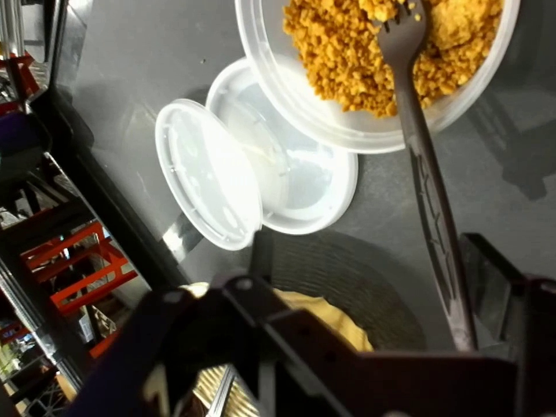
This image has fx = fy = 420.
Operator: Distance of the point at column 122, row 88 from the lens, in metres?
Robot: 0.363 m
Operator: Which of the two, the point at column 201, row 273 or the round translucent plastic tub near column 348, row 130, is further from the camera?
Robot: The point at column 201, row 273
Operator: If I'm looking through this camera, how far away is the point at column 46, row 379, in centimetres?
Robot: 283.1 cm
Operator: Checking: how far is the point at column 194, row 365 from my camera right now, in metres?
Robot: 0.110 m
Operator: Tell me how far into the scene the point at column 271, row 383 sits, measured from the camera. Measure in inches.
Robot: 4.1 in
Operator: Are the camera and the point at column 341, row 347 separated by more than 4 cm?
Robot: Yes
